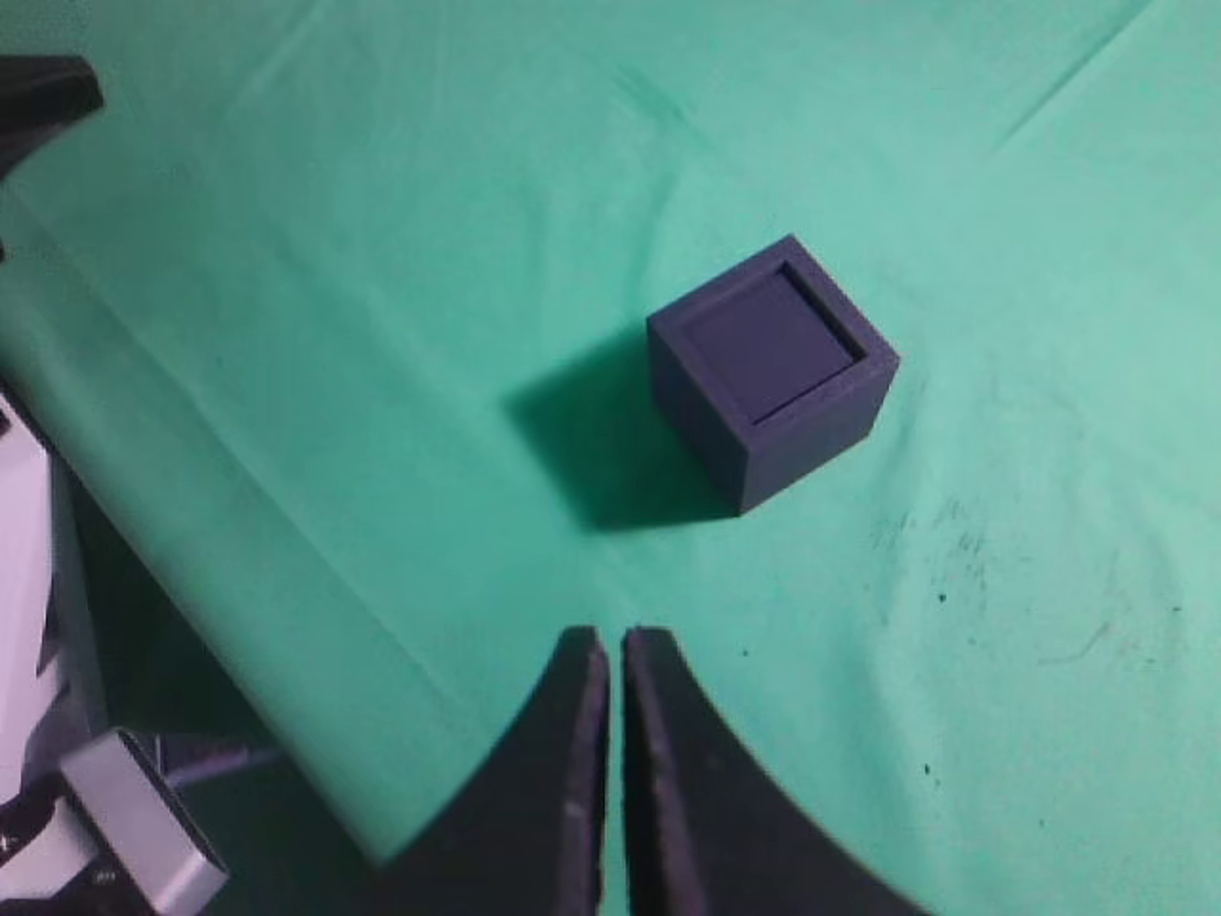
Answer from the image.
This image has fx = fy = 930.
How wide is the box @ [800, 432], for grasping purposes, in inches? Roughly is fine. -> about 4in
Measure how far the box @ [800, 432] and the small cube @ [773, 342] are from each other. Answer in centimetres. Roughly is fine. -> about 4cm
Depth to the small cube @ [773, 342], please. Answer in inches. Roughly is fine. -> about 17in
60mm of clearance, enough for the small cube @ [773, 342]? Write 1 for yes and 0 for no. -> 0
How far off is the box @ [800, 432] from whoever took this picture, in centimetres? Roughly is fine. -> about 42cm
